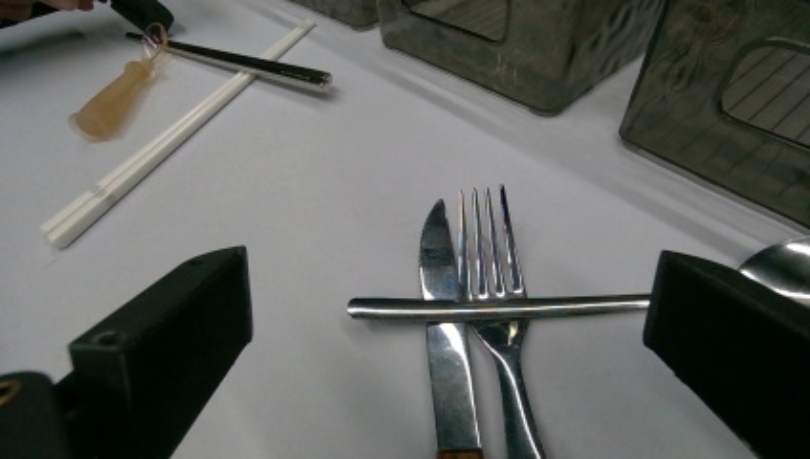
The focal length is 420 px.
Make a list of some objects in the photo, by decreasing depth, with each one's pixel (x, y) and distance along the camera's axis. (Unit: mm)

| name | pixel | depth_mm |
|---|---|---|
| beige plastic dropper | [106, 113] | 260 |
| transparent gray plastic bin | [541, 56] | 207 |
| white chopsticks | [65, 226] | 206 |
| metal fork | [480, 274] | 162 |
| transparent gray plastic bin | [721, 96] | 160 |
| metal spoon | [784, 268] | 144 |
| metal knife | [455, 419] | 126 |

